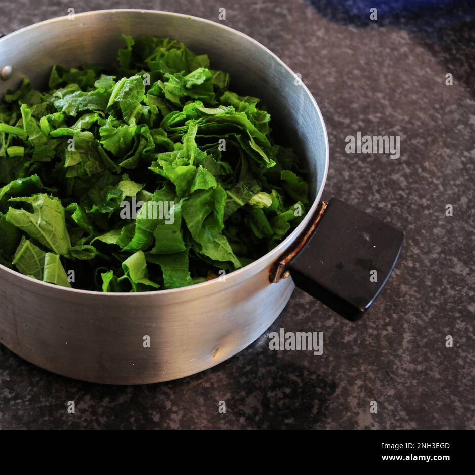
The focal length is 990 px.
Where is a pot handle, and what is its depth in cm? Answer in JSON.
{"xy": [343, 258], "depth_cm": 55.2}
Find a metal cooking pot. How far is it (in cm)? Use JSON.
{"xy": [168, 312], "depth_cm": 54.0}
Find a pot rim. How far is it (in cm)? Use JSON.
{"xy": [64, 291], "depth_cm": 52.6}
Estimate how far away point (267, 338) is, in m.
0.63
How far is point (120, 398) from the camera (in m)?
0.60
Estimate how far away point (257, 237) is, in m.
0.60
